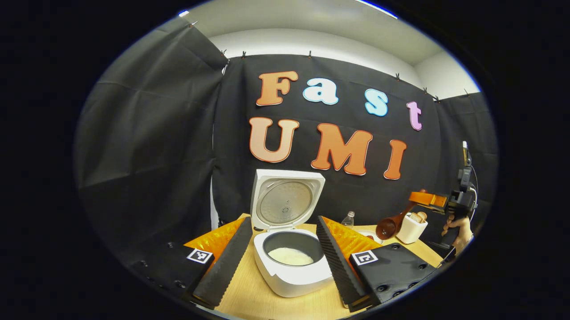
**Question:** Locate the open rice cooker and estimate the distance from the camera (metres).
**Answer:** (291,266), 0.283 m

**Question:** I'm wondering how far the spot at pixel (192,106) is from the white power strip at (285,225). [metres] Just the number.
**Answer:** Can't see any white power strip.

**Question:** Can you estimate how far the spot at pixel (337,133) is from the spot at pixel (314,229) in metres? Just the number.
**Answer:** 0.658

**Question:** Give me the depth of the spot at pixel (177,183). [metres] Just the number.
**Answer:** 0.627

